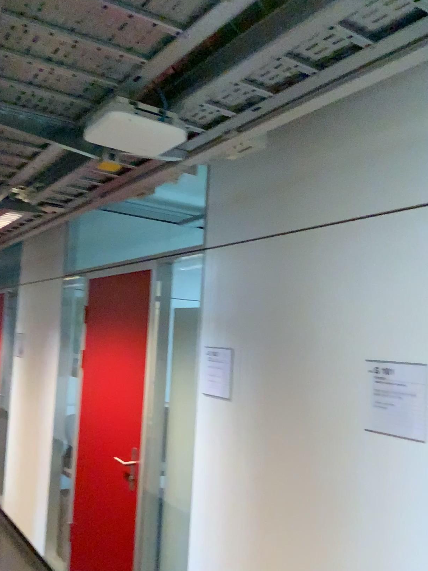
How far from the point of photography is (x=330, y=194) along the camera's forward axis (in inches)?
75.1

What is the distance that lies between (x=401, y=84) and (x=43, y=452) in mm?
3739

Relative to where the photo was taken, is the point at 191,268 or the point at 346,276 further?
the point at 191,268

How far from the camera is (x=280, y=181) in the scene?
213cm

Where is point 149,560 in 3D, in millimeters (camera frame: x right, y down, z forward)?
(-330, 1404, 2824)

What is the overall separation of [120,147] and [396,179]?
81cm

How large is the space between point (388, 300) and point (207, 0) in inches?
39.6

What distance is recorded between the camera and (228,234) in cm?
241

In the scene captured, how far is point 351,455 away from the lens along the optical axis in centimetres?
171

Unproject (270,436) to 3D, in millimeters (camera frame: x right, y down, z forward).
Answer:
(207, 557, 2045)

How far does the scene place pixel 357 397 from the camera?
67.7 inches

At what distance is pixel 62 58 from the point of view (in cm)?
122

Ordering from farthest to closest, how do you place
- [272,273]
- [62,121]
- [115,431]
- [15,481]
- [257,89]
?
[15,481] → [115,431] → [272,273] → [62,121] → [257,89]

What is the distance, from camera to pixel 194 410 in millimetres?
2637

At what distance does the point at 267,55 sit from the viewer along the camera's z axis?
116 centimetres

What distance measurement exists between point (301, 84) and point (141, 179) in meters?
0.94

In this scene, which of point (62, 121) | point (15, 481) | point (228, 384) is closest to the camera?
point (62, 121)

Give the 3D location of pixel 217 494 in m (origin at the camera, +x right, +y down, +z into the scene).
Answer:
(0.02, 0.87, 2.30)

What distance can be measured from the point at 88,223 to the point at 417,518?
123 inches

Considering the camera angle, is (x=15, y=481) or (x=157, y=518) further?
(x=15, y=481)

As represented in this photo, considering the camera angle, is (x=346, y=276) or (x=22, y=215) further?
(x=22, y=215)

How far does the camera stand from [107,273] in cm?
342

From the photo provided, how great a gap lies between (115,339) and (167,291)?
22.5 inches
